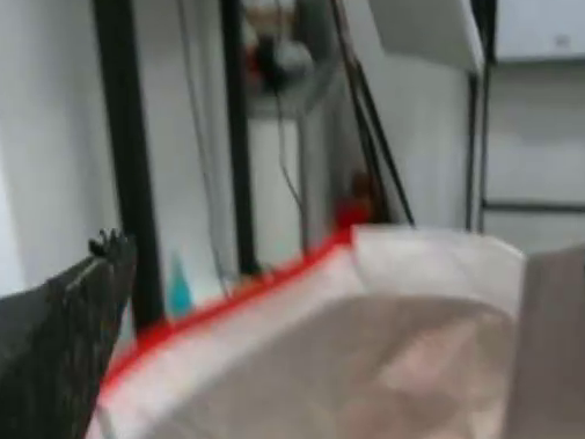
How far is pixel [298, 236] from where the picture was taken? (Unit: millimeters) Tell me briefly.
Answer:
From the viewpoint of this photo, pixel [298, 236] is 1789 millimeters away.
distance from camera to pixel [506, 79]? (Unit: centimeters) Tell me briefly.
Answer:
Pixel [506, 79] is at a depth of 255.6 centimeters.
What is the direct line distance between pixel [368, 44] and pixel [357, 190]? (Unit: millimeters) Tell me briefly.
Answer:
Pixel [368, 44] and pixel [357, 190] are 520 millimeters apart.
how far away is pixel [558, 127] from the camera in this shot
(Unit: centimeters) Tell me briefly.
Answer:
Along the camera's viewing axis, pixel [558, 127] is 257.9 centimeters out.
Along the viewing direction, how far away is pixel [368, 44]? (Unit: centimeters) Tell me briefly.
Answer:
In this image, the depth of pixel [368, 44] is roughly 259.8 centimeters.
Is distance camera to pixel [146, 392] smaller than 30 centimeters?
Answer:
yep
